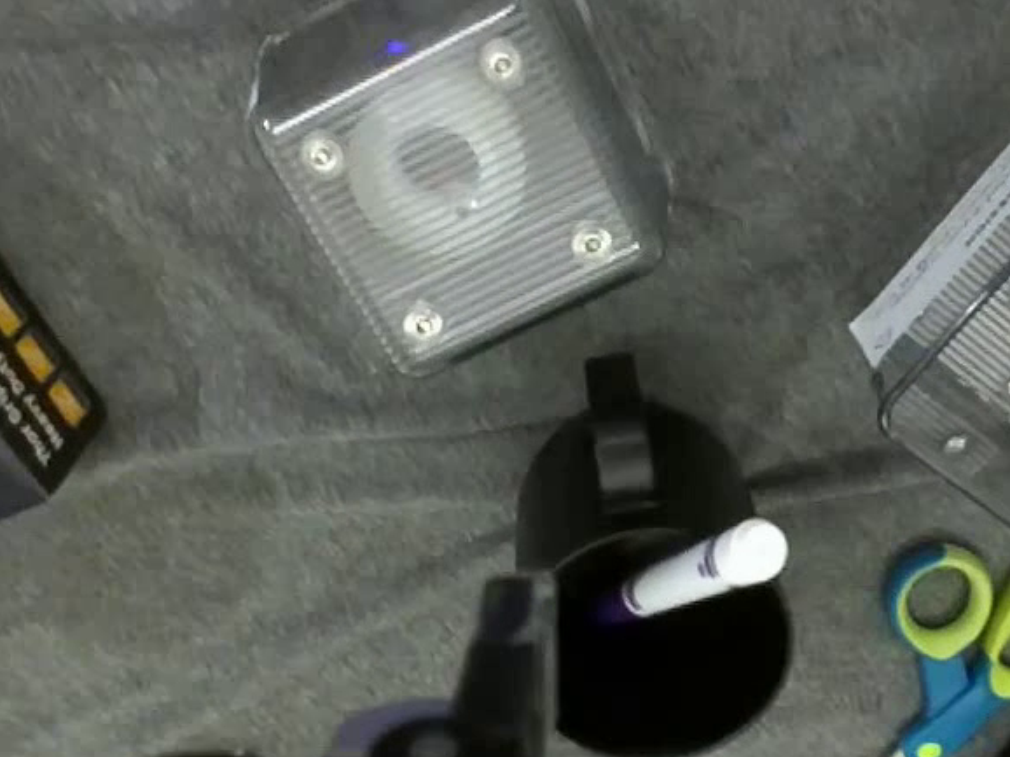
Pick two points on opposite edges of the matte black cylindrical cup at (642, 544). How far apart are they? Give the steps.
Physical size ≈ 13.2 cm
Edge pixels: (598, 359), (692, 752)
Size in the image = √((692 − 598)² + (752 − 359)²) = 404 px
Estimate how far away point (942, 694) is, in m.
0.529
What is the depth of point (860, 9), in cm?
39.6
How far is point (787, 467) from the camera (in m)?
0.477
